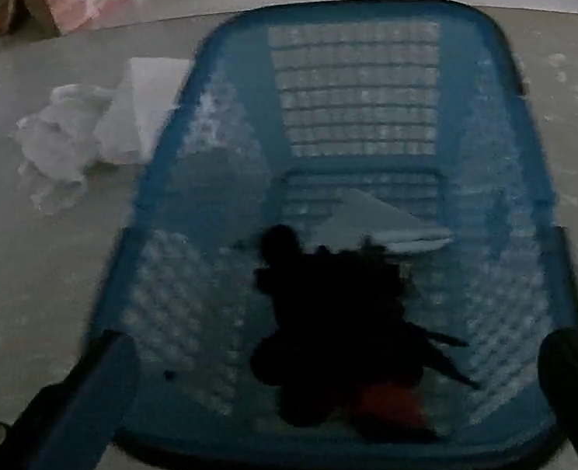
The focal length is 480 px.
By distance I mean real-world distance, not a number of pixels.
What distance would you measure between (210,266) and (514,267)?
0.534 ft

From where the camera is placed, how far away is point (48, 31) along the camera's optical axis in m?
1.52

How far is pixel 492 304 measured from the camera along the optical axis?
23.2 cm

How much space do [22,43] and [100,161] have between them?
5.291 feet

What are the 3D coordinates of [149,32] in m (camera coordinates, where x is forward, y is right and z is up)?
(0.574, -0.192, 0.265)

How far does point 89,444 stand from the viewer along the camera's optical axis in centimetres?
8.4

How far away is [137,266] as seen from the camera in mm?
201

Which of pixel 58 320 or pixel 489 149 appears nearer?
pixel 489 149

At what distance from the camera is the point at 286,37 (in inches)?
11.54

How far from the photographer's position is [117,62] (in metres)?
0.55

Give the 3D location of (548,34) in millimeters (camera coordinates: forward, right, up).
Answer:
(444, 291, 225)

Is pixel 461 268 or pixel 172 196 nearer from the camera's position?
pixel 172 196

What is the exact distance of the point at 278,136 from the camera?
34.6 cm

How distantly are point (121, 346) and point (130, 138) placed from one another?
33.8cm

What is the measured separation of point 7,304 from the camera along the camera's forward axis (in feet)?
1.20

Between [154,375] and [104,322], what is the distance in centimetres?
3.6

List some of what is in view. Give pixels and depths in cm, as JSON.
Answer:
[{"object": "white folded cloth", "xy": [382, 224], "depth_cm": 33.7}, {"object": "crumpled white cloth", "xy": [57, 140], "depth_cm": 45.5}, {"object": "black garment", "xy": [339, 304], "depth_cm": 25.6}, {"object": "blue plastic laundry basket", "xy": [214, 147], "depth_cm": 27.8}]

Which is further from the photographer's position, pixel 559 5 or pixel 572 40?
pixel 559 5
